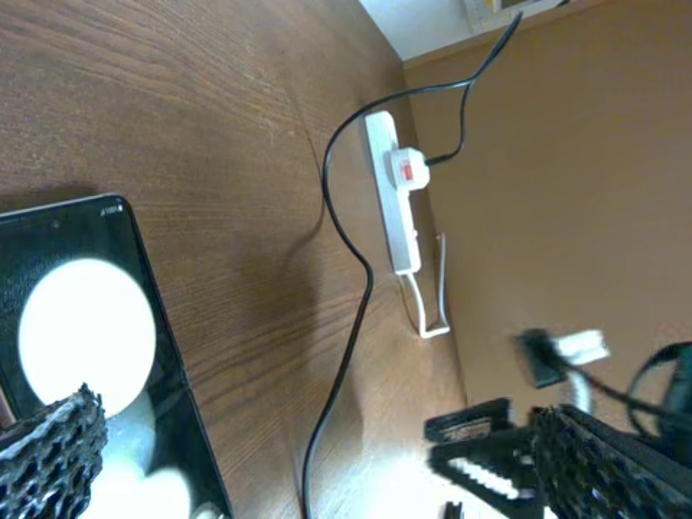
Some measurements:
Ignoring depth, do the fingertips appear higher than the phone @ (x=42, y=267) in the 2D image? no
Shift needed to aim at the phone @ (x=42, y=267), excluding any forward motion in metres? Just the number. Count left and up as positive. 0.094, 0.002
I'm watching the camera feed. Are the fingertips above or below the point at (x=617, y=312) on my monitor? below
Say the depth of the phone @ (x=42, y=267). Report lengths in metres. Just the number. 0.154
